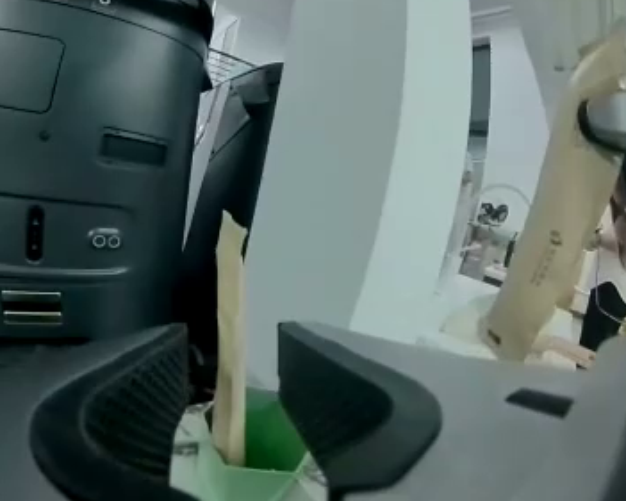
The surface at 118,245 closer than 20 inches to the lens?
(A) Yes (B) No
(A)
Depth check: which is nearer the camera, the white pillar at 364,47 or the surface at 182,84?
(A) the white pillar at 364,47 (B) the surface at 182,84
(A)
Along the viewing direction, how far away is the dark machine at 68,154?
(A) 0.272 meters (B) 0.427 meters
(A)
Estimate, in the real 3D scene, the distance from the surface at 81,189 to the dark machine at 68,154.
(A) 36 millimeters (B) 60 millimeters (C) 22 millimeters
(B)
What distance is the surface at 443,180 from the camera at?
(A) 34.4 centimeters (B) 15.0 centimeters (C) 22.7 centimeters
(A)
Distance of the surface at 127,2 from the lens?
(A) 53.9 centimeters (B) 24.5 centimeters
(B)
